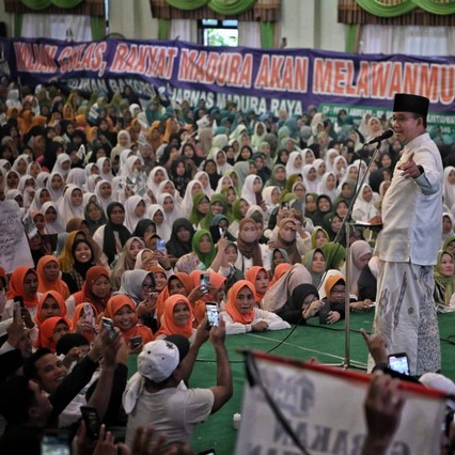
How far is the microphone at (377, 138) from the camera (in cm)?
505.1
